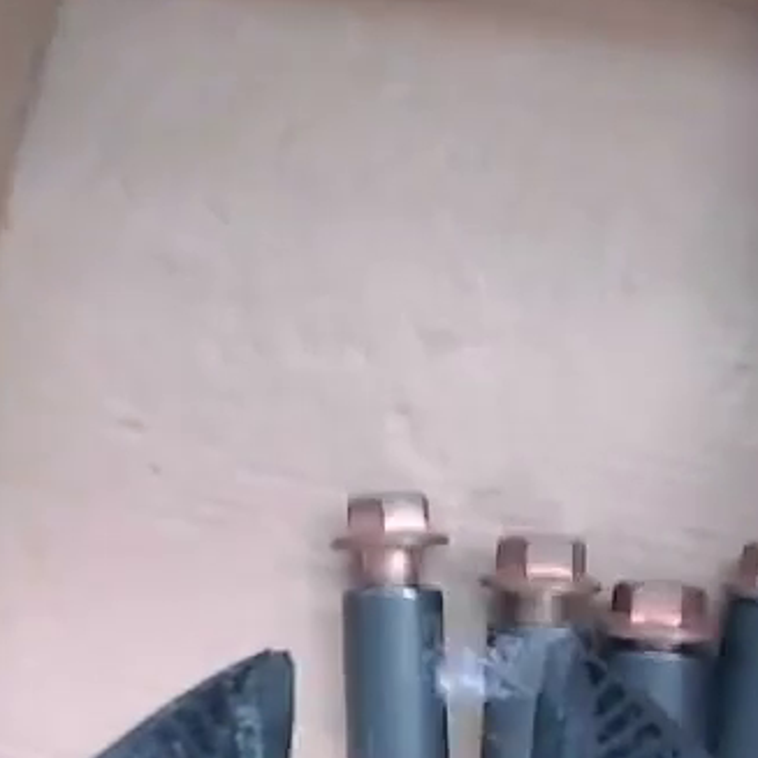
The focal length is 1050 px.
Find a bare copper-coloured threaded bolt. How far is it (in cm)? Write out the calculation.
Pixel: (661, 615)
Edge pixels: (603, 614), (710, 614)
Apparent size = 710 − 603 = 107 px
Real size ≈ 1.8 cm
Distance = focal length × real size ÷ apparent size = 1050 × 1.8 ÷ 107 = 17.7 cm
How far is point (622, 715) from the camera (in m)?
0.118
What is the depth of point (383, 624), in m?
0.188
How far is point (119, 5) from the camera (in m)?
0.229
